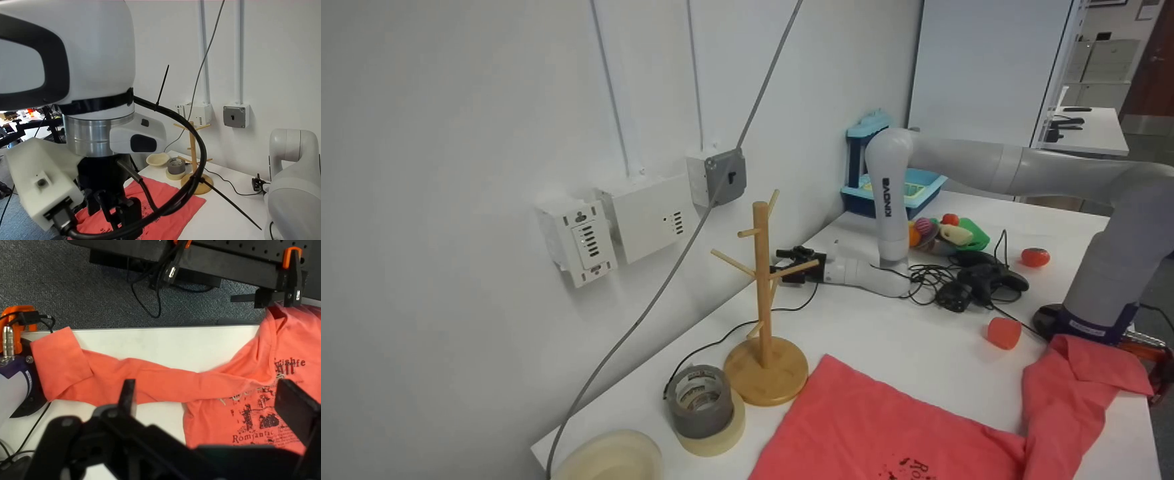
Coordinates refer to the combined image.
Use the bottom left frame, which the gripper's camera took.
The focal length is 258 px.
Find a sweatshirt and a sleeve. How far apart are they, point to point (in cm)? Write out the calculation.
Sweatshirt: at (231, 388), depth: about 56.3 cm
Sleeve: at (153, 380), depth: about 53.3 cm
Gap in the image plane: about 17.0 cm
Depth gap = 56.3 - 53.3 = 3.0 cm
Straight-line distance = sqrt(gap in the image plane^2 + depth gap^2) = sqrt(17.0^2 + 3.0^2) = 17.3 cm
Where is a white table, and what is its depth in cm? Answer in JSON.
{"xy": [157, 346], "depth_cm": 54.3}
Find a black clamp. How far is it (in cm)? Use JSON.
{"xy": [294, 276], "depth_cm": 47.8}
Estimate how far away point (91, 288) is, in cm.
124.2
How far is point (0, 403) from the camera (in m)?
0.346
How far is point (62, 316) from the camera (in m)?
1.242
